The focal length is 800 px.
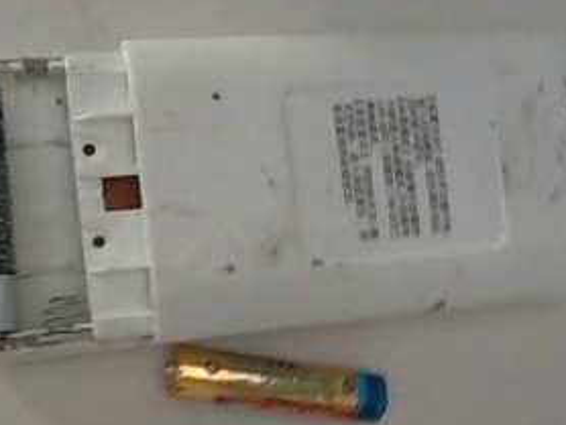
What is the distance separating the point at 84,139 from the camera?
5.45 inches

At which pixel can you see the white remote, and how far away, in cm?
(347, 181), 14.6 cm

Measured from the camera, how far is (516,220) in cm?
15.7

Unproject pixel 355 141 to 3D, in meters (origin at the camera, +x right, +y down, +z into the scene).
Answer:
(0.013, -0.012, 0.147)

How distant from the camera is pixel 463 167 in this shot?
0.504 feet

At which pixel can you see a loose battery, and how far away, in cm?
[277,385], 15.1 cm

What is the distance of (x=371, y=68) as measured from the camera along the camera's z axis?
0.15 meters

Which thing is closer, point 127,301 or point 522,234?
point 127,301

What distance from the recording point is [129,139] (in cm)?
13.9

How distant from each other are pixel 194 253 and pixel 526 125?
69 mm

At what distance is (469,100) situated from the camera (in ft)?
0.51

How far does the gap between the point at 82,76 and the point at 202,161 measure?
0.084ft

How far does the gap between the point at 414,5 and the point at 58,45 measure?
2.88 inches

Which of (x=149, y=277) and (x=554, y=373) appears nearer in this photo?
(x=149, y=277)

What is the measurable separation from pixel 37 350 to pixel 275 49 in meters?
0.07

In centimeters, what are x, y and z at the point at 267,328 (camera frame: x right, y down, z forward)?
(-0.3, 2.1, 14.2)

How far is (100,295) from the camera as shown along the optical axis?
5.39 inches

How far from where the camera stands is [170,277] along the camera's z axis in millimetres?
136
